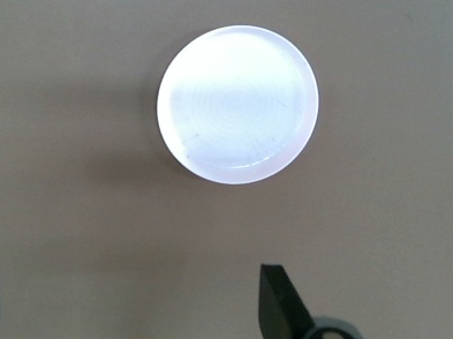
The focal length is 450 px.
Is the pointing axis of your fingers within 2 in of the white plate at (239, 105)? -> No
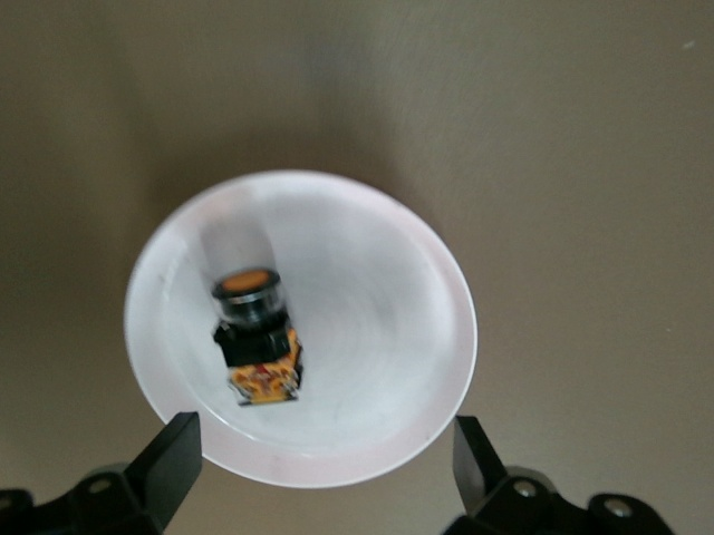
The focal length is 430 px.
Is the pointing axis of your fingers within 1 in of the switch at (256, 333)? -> No
